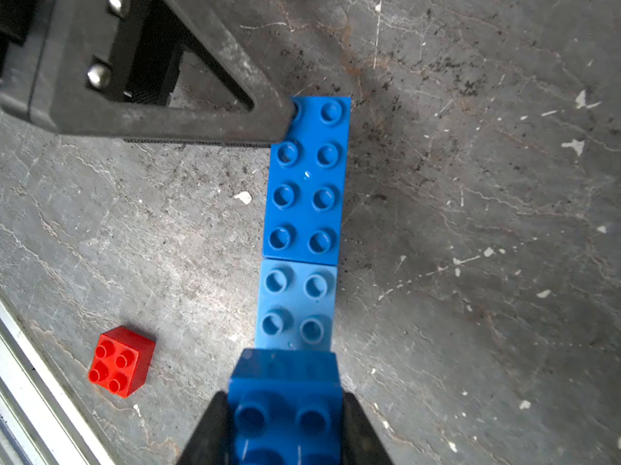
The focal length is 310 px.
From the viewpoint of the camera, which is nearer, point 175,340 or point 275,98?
point 275,98

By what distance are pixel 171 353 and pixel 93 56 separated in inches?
7.20

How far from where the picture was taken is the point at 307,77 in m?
0.20

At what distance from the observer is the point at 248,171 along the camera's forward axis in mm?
206

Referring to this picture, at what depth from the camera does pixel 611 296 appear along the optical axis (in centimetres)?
18.6

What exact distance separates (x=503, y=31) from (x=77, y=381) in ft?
1.20

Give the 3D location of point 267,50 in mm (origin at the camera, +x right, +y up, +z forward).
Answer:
(-30, 115, 204)

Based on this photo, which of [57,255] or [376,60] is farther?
[57,255]

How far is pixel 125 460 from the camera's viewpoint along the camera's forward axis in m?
0.22

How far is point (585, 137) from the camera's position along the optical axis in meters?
0.19

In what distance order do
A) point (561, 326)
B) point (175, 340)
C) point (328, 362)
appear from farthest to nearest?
point (175, 340) > point (561, 326) > point (328, 362)

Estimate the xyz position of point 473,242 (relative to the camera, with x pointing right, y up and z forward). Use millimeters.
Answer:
(98, -5, 193)

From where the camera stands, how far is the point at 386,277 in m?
0.20

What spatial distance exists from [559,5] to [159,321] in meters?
0.31

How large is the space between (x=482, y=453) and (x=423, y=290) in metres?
0.10

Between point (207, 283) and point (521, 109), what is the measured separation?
0.22m

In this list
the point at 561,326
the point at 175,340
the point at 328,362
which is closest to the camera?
the point at 328,362

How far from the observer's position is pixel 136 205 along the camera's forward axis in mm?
215

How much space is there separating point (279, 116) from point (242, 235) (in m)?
0.11

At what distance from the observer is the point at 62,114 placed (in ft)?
0.29

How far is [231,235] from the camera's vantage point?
0.681ft

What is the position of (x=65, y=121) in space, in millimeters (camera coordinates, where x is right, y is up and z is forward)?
(-78, 33, 91)

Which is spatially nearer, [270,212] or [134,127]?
[134,127]
